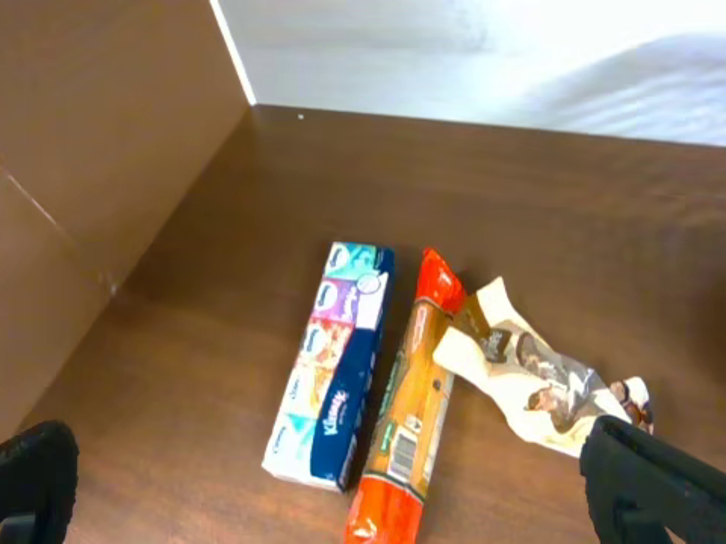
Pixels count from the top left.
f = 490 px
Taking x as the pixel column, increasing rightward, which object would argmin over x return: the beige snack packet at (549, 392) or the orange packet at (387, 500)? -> the orange packet
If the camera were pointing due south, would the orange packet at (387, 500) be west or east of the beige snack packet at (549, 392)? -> east
